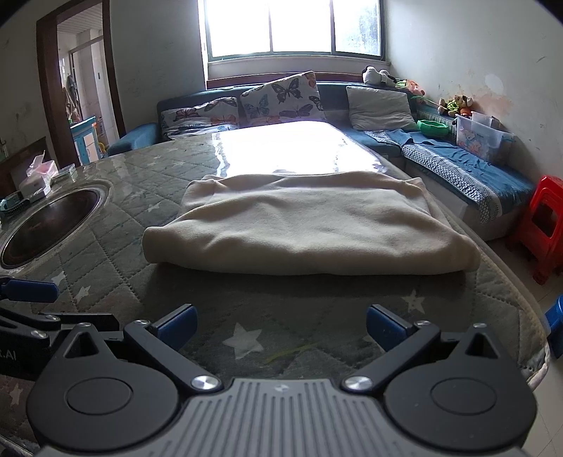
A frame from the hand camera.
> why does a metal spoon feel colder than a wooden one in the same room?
Metal conducts heat away from your hand faster than wood does.
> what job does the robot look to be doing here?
folding a piece of clothing
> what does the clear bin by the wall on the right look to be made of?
plastic
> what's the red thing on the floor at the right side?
a plastic stool
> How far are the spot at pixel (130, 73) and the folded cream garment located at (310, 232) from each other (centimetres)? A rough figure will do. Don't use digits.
two hundred thirty-four centimetres
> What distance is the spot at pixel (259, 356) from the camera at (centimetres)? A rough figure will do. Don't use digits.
fifteen centimetres
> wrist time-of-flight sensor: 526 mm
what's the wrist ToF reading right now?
526 mm
